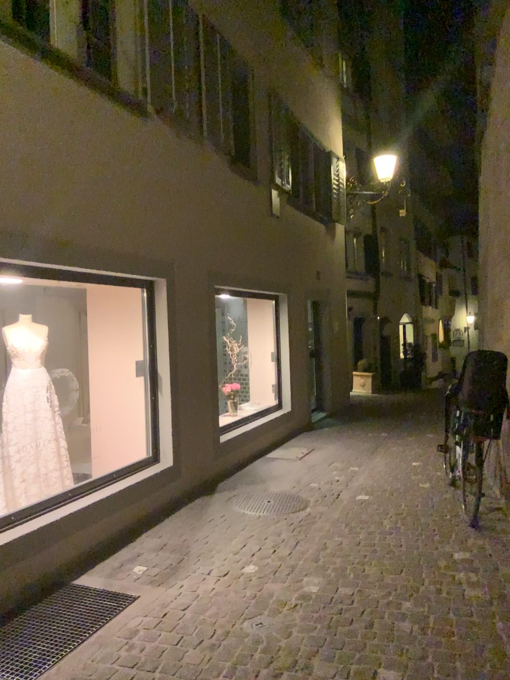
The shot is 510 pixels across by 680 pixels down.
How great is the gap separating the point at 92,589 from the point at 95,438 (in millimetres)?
1354

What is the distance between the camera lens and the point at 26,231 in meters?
3.55

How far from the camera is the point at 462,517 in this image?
4211 mm

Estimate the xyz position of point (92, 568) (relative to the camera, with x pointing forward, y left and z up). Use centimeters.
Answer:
(377, 107, -157)

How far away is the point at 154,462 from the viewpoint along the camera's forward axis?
4.97 m

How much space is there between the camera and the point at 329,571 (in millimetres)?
3578

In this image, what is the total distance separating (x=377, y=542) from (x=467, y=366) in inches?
56.3

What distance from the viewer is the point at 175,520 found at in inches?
181

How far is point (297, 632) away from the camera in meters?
2.91

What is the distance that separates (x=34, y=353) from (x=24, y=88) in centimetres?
209

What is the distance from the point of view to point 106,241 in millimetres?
4316

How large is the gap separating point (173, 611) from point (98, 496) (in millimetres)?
1263

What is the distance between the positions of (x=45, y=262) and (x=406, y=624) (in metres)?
3.02

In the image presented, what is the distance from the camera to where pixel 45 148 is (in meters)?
3.71

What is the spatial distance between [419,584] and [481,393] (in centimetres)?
149

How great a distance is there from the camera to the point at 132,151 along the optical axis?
4688 millimetres

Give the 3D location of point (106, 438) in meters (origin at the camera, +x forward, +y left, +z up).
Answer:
(4.65, 1.21, -0.87)

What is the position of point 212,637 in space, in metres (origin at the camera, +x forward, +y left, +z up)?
(2.91, 0.21, -1.57)
